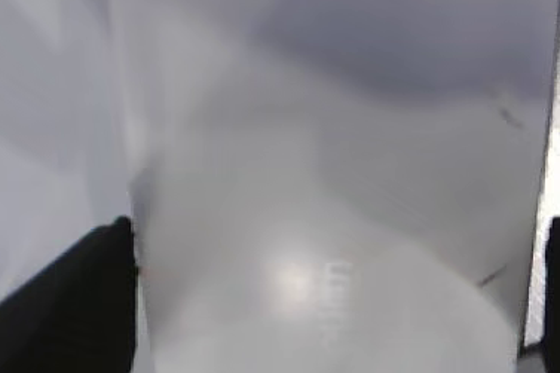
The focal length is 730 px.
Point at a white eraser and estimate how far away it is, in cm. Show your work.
Pixel: (327, 161)
Opposite edges: (134, 185), (536, 185)
Apparent size = 536 − 134 = 402 px
Physical size ≈ 6.0 cm
Depth = focal length × physical size / apparent size = 730 × 6.0 / 402 = 10.9 cm
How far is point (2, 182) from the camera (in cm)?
14.8
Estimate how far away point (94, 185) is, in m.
0.148
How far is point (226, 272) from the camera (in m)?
0.115
